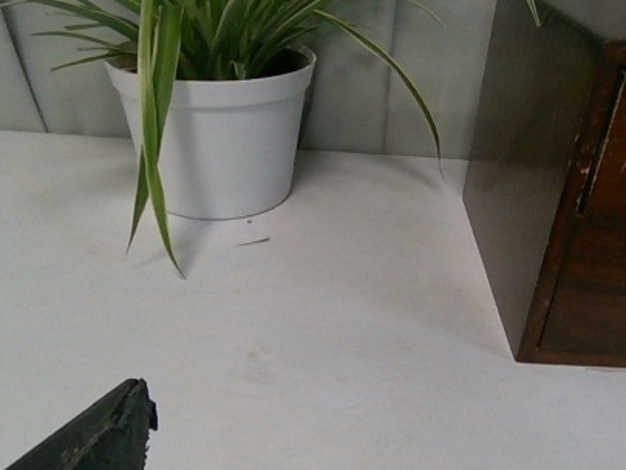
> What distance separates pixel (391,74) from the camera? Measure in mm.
648mm
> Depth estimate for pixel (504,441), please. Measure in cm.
34.1cm
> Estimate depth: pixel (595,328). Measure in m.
0.381m
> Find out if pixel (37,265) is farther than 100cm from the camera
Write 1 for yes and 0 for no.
0
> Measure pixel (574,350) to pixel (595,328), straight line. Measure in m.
0.021m
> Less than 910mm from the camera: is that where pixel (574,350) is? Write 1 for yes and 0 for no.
1
